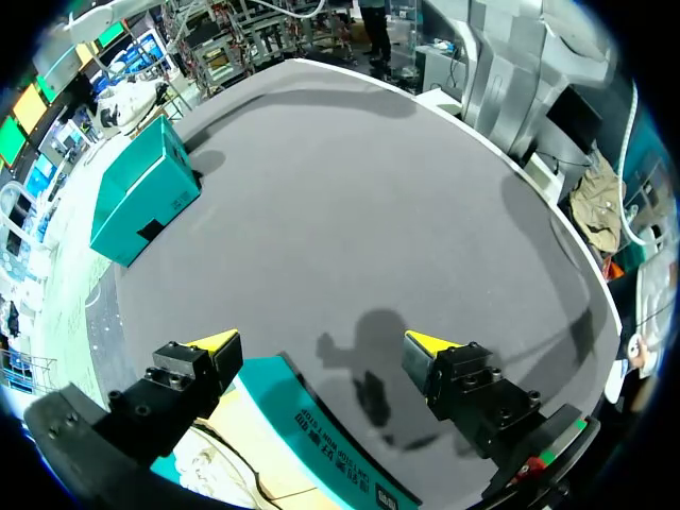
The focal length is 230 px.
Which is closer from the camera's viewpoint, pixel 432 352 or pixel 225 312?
pixel 432 352

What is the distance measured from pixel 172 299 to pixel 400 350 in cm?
41.8

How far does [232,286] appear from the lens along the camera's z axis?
351 millimetres

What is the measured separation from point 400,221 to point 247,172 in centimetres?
34.0

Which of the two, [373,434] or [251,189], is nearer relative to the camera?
[373,434]

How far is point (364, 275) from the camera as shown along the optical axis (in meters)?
0.331

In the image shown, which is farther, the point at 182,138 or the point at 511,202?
the point at 182,138

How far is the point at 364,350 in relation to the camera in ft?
0.950

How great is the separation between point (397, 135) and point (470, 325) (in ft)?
1.350

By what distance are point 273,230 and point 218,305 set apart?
16.4 centimetres

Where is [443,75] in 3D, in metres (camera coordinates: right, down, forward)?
(0.618, -0.999, 0.843)

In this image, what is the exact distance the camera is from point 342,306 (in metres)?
0.317

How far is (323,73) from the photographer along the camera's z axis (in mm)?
634

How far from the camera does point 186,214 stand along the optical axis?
1.423 ft

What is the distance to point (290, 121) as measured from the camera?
50.9 centimetres

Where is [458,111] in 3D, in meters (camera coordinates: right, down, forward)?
(0.604, -0.691, 0.795)

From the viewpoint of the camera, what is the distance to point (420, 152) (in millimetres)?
413

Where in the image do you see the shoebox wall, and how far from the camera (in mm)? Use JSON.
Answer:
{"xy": [307, 424], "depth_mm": 196}
